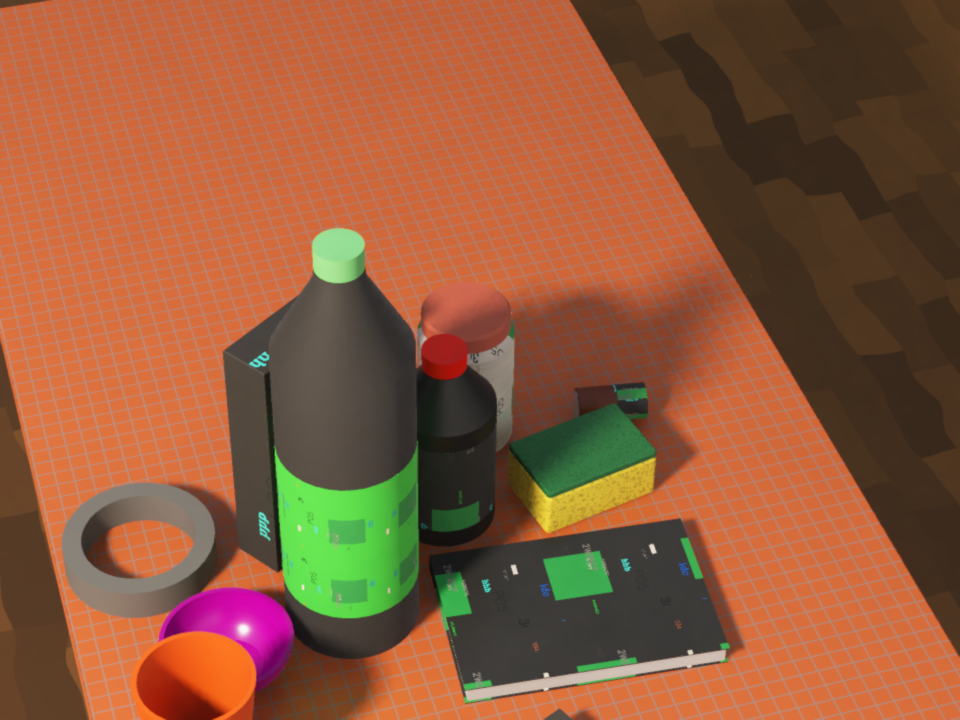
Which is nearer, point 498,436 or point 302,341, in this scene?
point 302,341

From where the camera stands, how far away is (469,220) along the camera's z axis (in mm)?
1873

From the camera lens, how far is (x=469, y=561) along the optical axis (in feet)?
5.193

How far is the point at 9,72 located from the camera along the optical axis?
2014mm

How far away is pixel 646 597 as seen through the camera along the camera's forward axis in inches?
61.44

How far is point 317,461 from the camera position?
1420mm

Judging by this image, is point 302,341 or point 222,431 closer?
point 302,341

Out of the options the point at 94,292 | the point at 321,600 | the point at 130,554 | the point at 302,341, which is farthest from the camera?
the point at 94,292

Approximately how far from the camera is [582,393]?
1.688m

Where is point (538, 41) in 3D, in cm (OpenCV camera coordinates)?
(5.1, -27.6, 205.6)

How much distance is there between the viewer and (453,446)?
5.081 feet

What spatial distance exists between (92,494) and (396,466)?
11.88 inches

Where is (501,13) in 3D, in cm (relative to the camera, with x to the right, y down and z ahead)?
(1.9, -30.5, 208.7)

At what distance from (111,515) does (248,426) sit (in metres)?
0.156

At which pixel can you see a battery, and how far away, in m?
(613,394), 1.688 m

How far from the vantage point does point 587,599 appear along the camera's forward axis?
1.559 metres

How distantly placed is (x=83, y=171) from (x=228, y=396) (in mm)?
468

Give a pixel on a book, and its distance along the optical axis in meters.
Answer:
(576, 610), 1.551 meters

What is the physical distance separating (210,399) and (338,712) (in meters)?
0.307
